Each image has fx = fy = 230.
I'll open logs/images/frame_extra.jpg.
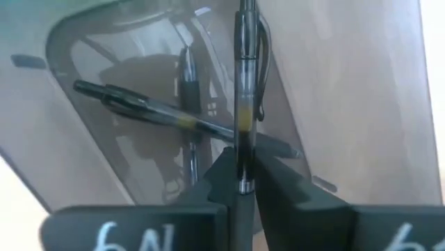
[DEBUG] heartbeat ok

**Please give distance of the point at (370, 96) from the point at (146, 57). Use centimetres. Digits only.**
17.1

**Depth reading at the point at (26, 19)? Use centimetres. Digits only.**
10.4

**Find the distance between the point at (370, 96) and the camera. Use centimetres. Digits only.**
17.9

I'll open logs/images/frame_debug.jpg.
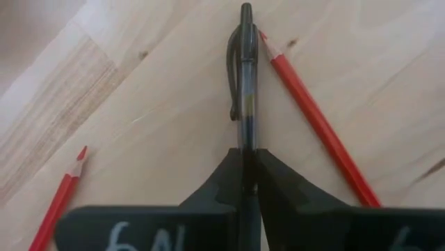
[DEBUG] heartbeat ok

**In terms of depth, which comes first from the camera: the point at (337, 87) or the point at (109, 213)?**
point at (109, 213)

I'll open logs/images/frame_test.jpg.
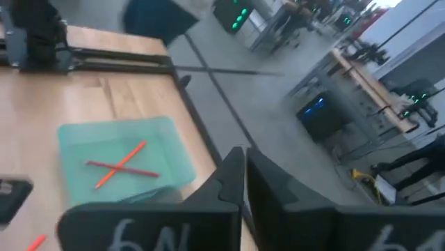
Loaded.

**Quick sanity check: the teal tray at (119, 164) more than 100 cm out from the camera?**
Nope.

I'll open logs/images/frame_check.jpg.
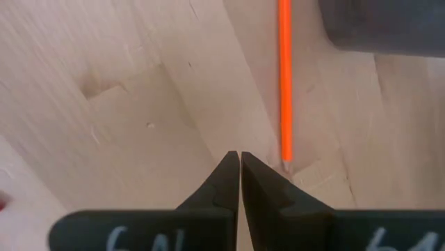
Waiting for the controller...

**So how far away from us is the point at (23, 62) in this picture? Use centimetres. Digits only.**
11.8

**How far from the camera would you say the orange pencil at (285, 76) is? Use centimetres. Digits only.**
15.2

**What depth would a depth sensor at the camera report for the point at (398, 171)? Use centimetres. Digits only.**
20.4

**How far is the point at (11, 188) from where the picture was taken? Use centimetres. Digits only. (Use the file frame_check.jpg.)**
13.0

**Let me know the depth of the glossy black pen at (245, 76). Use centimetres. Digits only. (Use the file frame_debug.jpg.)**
10.2

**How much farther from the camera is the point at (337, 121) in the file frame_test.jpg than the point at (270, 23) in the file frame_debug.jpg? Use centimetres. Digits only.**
299.0

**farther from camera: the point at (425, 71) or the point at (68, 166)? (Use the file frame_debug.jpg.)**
point at (68, 166)

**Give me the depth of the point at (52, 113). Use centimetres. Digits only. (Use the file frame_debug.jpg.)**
12.1

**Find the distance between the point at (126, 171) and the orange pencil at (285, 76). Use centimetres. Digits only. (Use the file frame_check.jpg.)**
12.1

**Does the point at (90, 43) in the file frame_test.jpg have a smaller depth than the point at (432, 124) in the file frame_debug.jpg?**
Nope.

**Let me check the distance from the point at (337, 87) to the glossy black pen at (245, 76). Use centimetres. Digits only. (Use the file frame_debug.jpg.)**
4.4

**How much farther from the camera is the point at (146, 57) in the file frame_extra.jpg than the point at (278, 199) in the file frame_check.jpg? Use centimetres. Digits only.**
5.9

